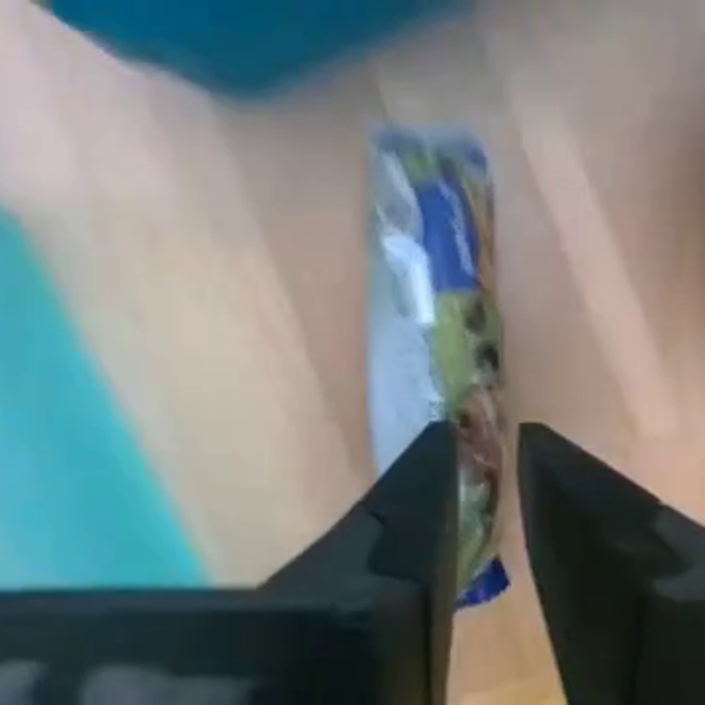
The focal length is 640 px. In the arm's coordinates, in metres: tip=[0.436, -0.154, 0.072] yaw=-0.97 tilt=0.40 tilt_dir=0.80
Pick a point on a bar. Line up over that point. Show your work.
Bar: pixel (433, 353)
Spot straight below the gripper: (490, 435)
Error right in the picture ≈ -0.014 m
Error up in the picture ≈ 0.019 m
Picture right, in the arm's axes = (cos(yaw), sin(yaw)) = (cos(-0.97), sin(-0.97)) = (0.565, -0.825)
Picture up, in the arm's axes = (-sin(yaw), cos(yaw)) = (0.825, 0.565)
Move = error right · picture right + error up · picture up = -0.014 · (0.565, -0.825) + 0.019 · (0.825, 0.565) = (0.008, 0.022) m
Goal = tip + move = (0.436, -0.154) + (0.008, 0.022) = (0.444, -0.132) m
Length of the move = √(0.008² + 0.022²) = 0.023 m
Lined up before moving (within 0.02 m)? 0.023 ≥ 0.02, so no
